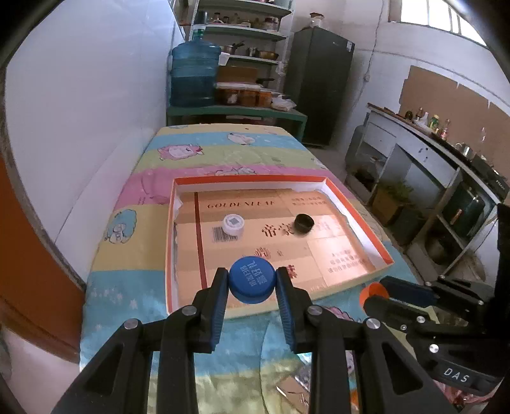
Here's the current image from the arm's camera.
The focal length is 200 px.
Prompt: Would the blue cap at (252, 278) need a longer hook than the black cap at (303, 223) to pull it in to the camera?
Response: No.

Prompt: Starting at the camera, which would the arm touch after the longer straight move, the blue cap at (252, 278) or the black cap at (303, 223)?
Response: The black cap.

